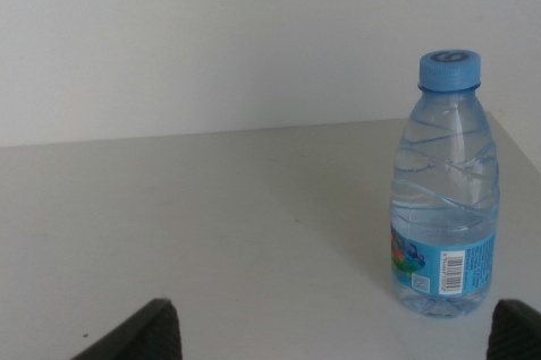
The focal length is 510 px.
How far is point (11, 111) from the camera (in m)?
0.626
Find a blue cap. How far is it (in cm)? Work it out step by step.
Location: (448, 66)
Edges: (420, 70), (479, 70)
Size in the image = 479 - 420 = 59 px
Real size ~ 3.0 cm
Depth = focal length * real size / size in the image = 510 * 3.0 / 59 = 25.9 cm
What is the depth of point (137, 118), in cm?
63.2
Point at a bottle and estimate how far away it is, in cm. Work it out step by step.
Location: (446, 187)
Edges: (392, 183), (498, 183)
Size in the image = 498 - 392 = 106 px
Real size ~ 6.1 cm
Depth = focal length * real size / size in the image = 510 * 6.1 / 106 = 29.3 cm
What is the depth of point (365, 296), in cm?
37.0
